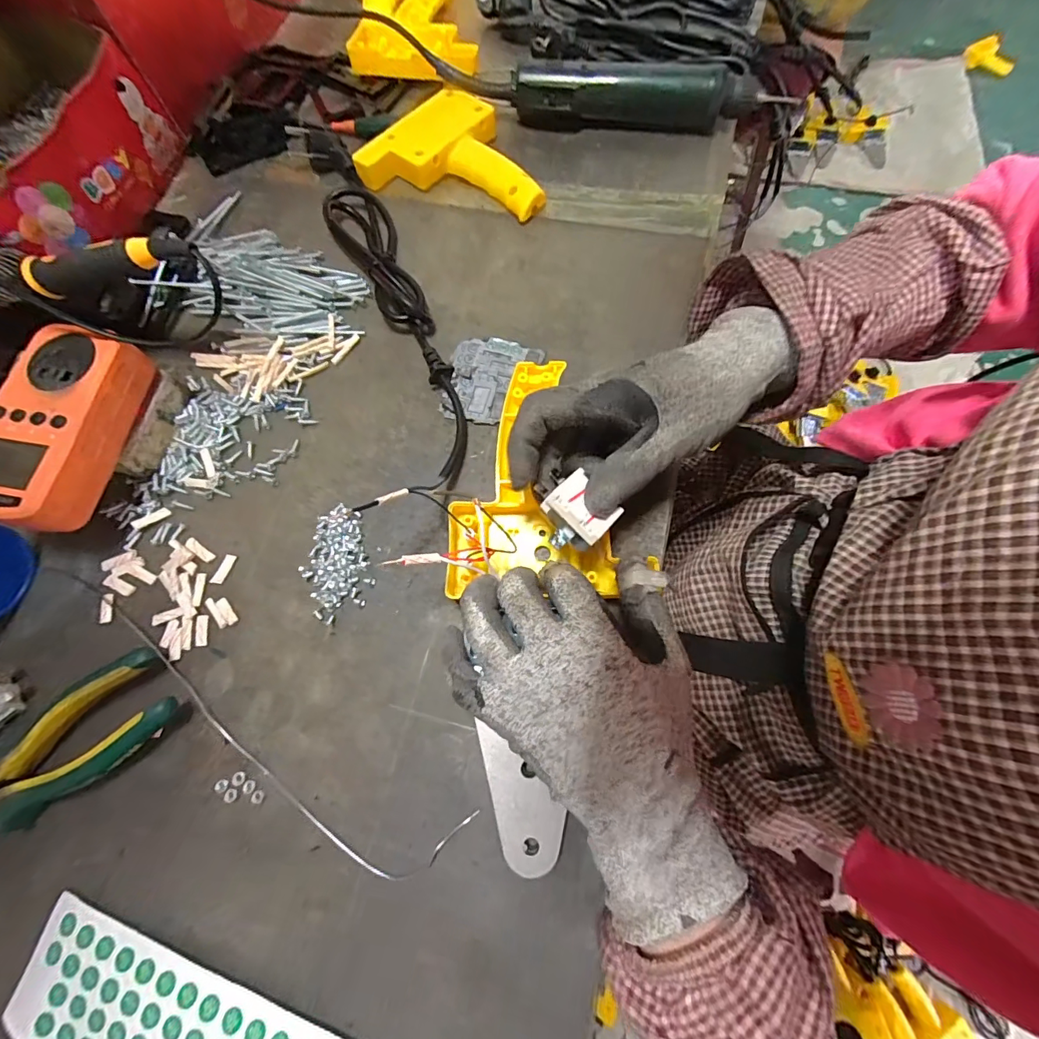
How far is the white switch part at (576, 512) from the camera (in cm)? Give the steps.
Endpoints: (540, 504), (623, 511)
Real size ≈ 4.5 cm
Size in the image = √((623 - 540)² + (511 - 504)²) = 83 px
Focal length ≈ 450 px
Depth = focal length · real size / size in the image = 450 · 4.5 / 83 = 24.4 cm
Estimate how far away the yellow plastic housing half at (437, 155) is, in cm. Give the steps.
Endpoints: (352, 155), (546, 197)
Real size ≈ 17.9 cm
Size in the image = √((546 - 352)² + (197 - 155)²) = 198 px
Depth = focal length · real size / size in the image = 450 · 17.9 / 198 = 40.7 cm
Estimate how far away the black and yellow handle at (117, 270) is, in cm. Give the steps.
Endpoints: (23, 282), (193, 250)
Real size ≈ 11.0 cm
Size in the image = √((193 - 23)² + (282 - 250)²) = 173 px
Depth = focal length · real size / size in the image = 450 · 11.0 / 173 = 28.6 cm
